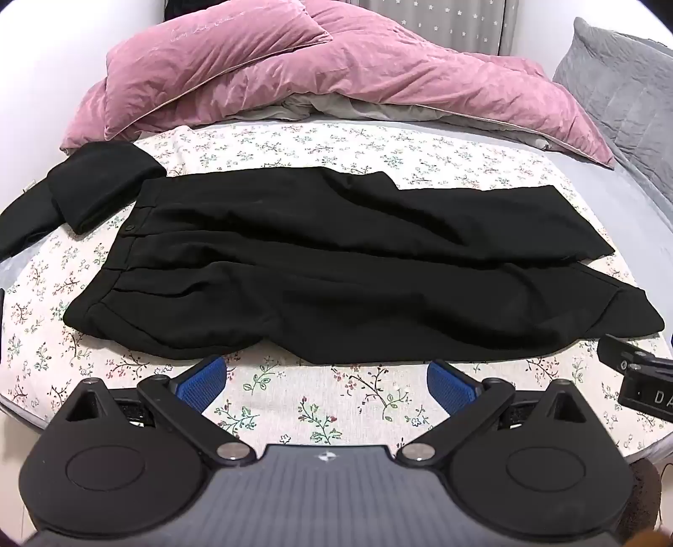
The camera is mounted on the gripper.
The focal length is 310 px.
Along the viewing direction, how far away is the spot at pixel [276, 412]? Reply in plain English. The range from the camera to the spot at pixel [276, 412] is 25 centimeters.
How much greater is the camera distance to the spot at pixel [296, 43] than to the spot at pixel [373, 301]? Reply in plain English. The depth of the spot at pixel [296, 43] minus the depth of the spot at pixel [373, 301] comes out to 26 centimeters.
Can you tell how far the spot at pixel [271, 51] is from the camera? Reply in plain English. The scene depth at the spot at pixel [271, 51] is 59 centimeters.
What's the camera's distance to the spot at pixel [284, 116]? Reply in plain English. The estimated depth of the spot at pixel [284, 116] from the camera is 66 centimeters.
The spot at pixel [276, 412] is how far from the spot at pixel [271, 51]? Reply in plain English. The direct distance between the spot at pixel [271, 51] and the spot at pixel [276, 412] works out to 75 centimeters.
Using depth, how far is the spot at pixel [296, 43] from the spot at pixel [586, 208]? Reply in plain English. Measured in 3D, the distance from the spot at pixel [296, 43] to the spot at pixel [586, 208] is 76 centimeters.
